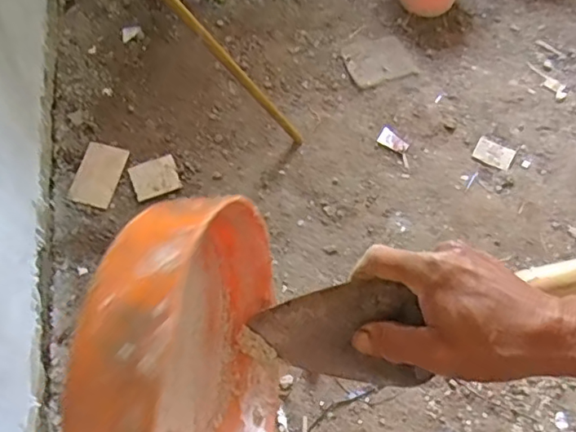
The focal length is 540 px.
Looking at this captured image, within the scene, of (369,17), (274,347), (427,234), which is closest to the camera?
(274,347)

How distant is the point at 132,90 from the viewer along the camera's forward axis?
66.38 inches

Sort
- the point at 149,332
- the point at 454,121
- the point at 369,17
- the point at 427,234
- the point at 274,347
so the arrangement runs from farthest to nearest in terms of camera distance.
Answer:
the point at 369,17 → the point at 454,121 → the point at 427,234 → the point at 274,347 → the point at 149,332

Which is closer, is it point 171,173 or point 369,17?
point 171,173

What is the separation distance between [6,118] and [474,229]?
120.3cm

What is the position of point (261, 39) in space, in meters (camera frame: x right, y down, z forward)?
(-0.086, -0.573, 1.752)

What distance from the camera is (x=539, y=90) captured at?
1613mm

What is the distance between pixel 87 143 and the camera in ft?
5.216

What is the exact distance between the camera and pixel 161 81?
67.53 inches

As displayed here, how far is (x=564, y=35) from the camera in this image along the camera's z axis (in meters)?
1.693

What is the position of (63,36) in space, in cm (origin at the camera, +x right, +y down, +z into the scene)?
(-72.5, -58.0, 174.4)

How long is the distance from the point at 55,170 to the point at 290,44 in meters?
0.814

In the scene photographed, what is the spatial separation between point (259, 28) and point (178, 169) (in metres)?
0.575

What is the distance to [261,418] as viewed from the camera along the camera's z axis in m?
0.393

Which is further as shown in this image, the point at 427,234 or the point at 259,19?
the point at 259,19

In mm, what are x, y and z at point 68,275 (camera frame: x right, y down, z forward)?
(-576, 156, 1422)

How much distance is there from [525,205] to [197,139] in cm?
94.3

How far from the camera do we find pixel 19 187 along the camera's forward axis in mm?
1295

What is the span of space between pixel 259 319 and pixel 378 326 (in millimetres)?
92

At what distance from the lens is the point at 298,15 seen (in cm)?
178.8

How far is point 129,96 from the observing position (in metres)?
1.674

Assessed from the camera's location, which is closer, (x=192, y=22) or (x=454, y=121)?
(x=192, y=22)

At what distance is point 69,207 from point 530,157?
4.238ft
